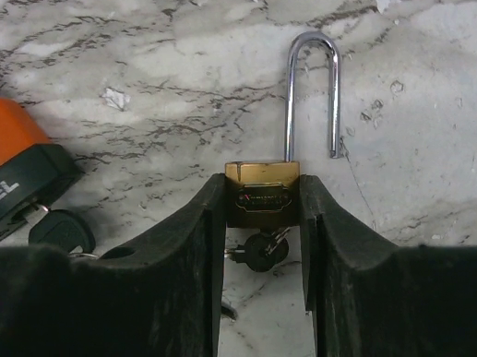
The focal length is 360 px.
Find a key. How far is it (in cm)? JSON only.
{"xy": [62, 228], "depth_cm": 13.9}
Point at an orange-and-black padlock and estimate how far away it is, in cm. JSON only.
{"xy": [31, 170], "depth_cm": 13.2}
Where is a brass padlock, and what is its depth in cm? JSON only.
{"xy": [263, 188], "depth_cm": 14.3}
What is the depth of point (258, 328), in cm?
15.9
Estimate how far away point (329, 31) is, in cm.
15.6
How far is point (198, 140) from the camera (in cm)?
15.6
